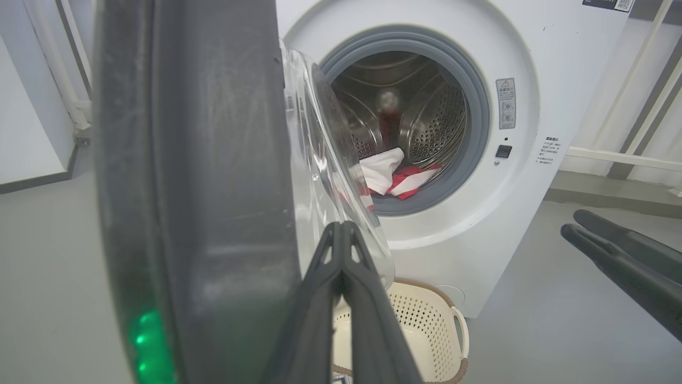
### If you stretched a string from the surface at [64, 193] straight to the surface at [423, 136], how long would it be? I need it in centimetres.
approximately 161.5 centimeters

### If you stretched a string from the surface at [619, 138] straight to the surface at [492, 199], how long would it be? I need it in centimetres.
approximately 140.1 centimeters

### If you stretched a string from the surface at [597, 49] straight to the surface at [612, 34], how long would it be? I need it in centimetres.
approximately 2.4 centimeters

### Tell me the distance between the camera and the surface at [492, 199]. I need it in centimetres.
approximately 49.8 centimeters

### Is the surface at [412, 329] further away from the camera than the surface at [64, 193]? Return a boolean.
false

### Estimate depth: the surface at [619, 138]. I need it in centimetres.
approximately 125.7 centimeters

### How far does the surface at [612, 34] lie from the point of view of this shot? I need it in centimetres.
approximately 33.0 centimeters

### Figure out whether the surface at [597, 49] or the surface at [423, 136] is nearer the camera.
the surface at [597, 49]

